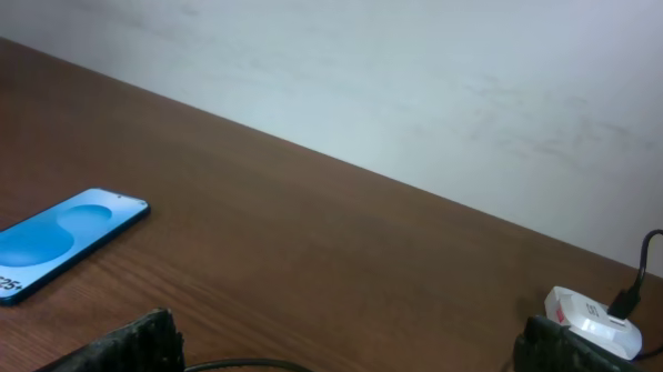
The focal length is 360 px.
I need to center on the white adapter. Shift left or right?
right
Is the tool tip left of the phone? Answer yes or no.
no
Given the gripper's current pointing direction, how far ahead of the fingertips is the phone?
8.1 inches
